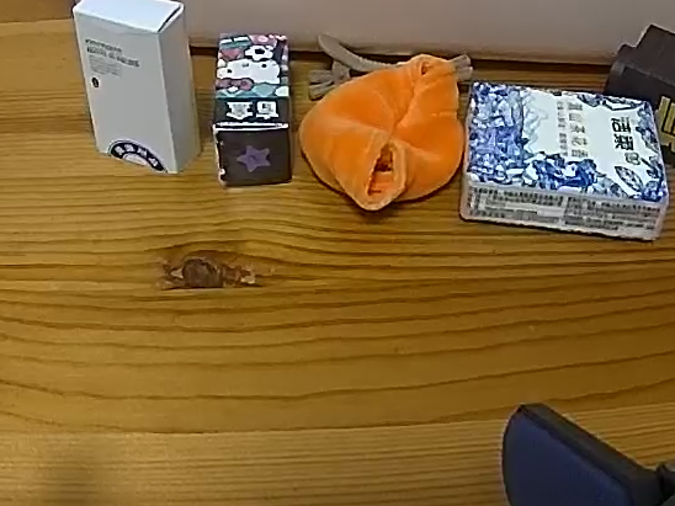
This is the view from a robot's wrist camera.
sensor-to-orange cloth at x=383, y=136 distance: 0.276 m
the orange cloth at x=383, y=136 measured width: 0.050 m
